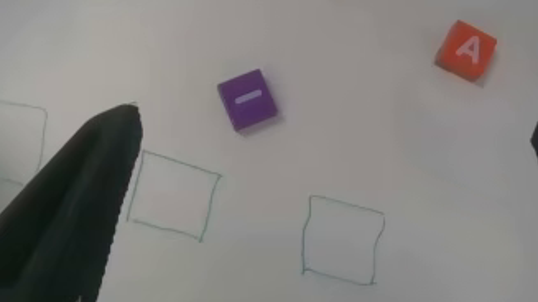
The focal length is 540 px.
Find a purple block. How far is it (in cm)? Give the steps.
Pixel: (245, 96)
Endpoints: (225, 109), (269, 90)
Size in the image = sqrt((269 - 225)^2 + (109 - 90)^2) = 48 px
Actual size: about 3.0 cm
Depth = focal length * actual size / size in the image = 540 * 3.0 / 48 = 33.8 cm
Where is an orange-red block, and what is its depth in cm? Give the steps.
Pixel: (469, 46)
Endpoints: (445, 41), (489, 63)
Size in the image = sqrt((489 - 445)^2 + (63 - 41)^2) = 49 px
Actual size: about 3.2 cm
Depth = focal length * actual size / size in the image = 540 * 3.2 / 49 = 35.3 cm
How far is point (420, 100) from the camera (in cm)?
36.0
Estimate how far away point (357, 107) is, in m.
0.357
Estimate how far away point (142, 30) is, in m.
0.355
